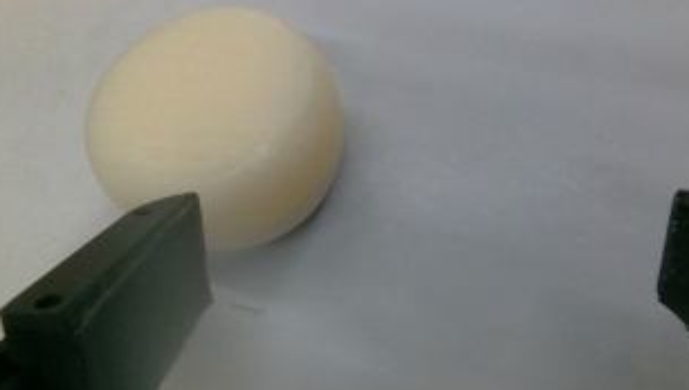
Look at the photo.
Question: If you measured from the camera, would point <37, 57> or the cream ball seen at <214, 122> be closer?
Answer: the cream ball seen at <214, 122>

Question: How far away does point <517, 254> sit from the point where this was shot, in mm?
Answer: approx. 133mm

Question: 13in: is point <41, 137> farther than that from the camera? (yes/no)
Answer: no

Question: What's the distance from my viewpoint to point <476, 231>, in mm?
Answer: approx. 138mm

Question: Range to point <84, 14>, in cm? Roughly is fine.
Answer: approx. 20cm

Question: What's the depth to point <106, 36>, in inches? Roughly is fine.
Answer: approx. 8in

